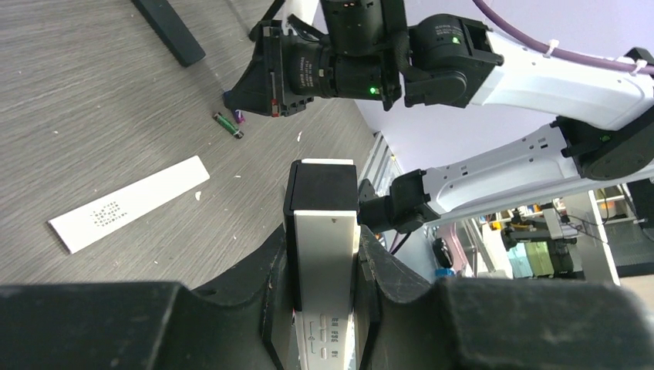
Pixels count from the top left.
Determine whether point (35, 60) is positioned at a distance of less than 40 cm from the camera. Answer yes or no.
yes
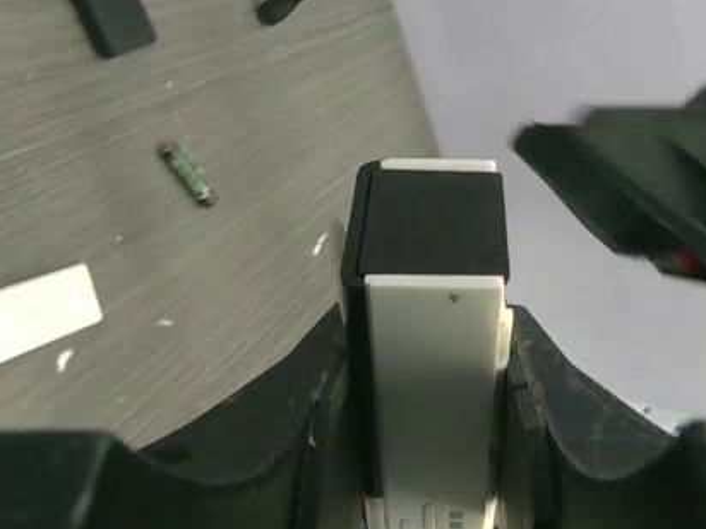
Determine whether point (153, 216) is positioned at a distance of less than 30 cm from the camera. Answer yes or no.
no
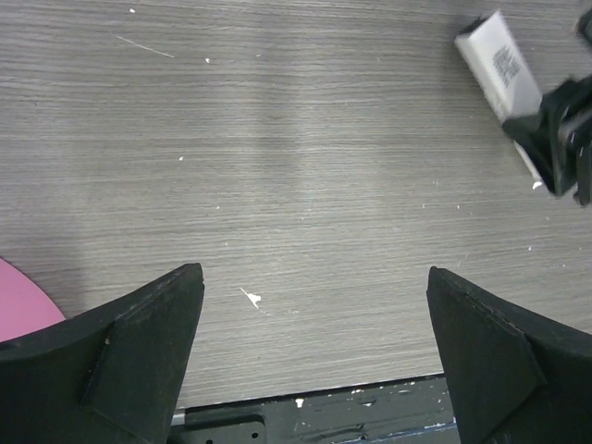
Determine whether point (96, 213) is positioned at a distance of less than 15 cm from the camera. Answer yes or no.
no
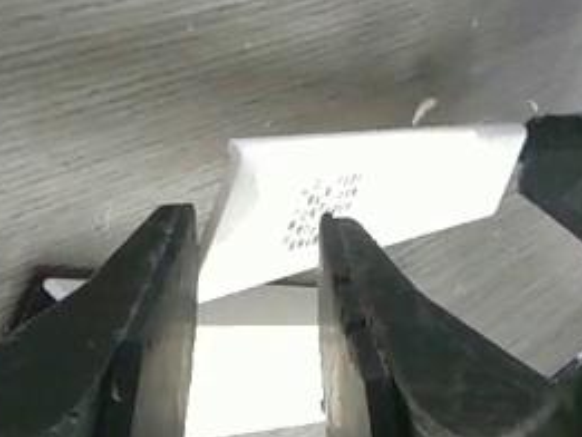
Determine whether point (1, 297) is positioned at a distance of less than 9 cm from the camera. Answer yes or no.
no
